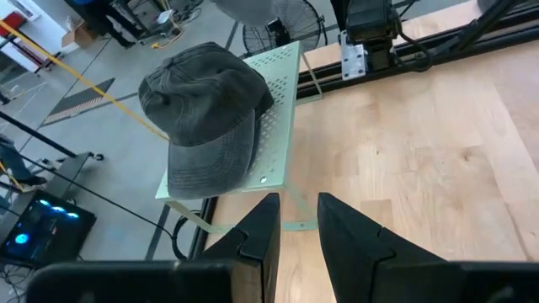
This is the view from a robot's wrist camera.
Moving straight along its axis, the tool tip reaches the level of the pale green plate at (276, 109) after 34.3 centimeters.
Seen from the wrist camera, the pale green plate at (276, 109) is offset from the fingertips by 0.4 centimeters left.
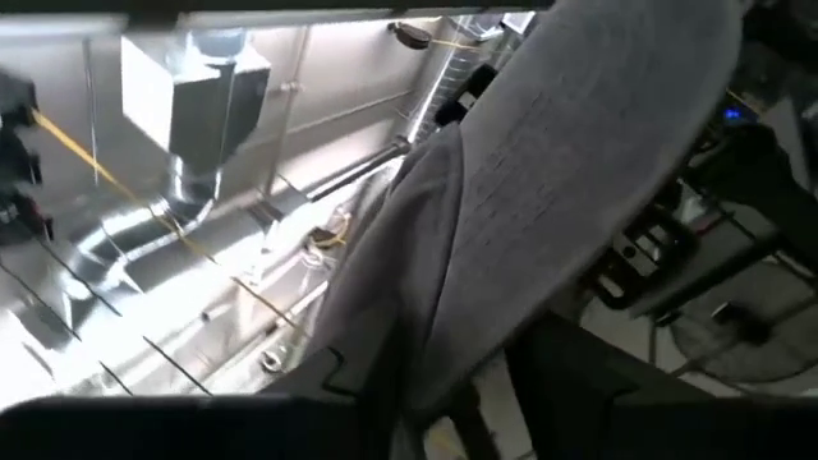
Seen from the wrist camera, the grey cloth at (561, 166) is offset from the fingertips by 2.6 centimeters right.
